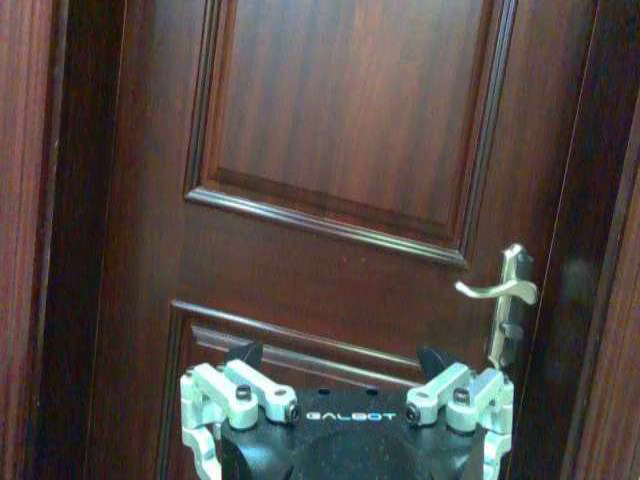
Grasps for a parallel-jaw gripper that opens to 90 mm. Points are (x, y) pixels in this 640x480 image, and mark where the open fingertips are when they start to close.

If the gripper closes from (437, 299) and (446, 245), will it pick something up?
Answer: No

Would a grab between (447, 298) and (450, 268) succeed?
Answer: No

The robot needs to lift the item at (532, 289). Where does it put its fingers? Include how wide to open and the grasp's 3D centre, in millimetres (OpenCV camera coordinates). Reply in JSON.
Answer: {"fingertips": [[484, 302], [487, 272]], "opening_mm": 34, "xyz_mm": [240, 48, 482]}

